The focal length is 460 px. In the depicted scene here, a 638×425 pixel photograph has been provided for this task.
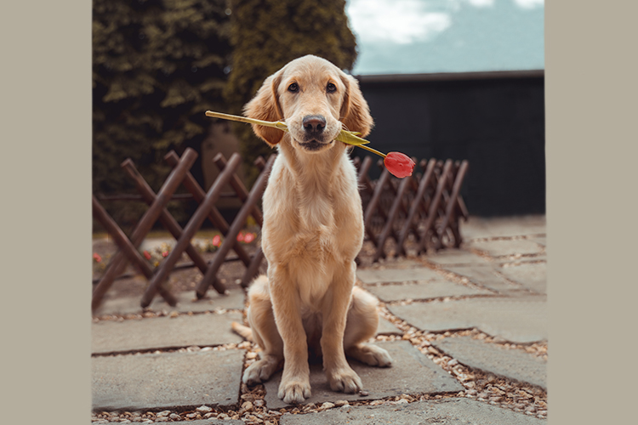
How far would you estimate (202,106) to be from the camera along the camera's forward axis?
31.9 ft

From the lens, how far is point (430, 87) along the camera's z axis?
9.91 m

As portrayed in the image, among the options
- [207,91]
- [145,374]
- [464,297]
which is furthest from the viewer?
[207,91]

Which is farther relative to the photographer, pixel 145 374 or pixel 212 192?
pixel 212 192

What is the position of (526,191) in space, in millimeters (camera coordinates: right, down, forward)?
(4630, -466, 10250)

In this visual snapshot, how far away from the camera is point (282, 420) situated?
194cm

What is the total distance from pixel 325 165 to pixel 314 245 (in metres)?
0.38

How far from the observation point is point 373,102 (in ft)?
31.5

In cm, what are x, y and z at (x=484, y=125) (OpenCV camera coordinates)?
(364, -192, 1009)

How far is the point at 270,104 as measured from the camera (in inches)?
87.0

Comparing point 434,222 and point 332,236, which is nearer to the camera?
point 332,236

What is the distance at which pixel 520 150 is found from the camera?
10219mm

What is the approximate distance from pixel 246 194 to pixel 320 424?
3004 mm

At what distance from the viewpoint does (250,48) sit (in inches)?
304

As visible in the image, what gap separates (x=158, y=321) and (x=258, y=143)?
4.65m

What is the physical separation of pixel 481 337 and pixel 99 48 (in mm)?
9671

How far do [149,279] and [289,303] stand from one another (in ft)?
7.66

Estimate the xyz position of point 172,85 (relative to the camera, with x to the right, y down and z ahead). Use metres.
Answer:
(-3.13, -2.71, 9.79)

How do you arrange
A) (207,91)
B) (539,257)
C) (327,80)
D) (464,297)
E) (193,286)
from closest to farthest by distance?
(327,80)
(464,297)
(193,286)
(539,257)
(207,91)

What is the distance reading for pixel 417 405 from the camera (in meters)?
2.02

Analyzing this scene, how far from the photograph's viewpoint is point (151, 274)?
4.09 meters

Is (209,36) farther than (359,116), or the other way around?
(209,36)

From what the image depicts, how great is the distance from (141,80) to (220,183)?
6.63 meters
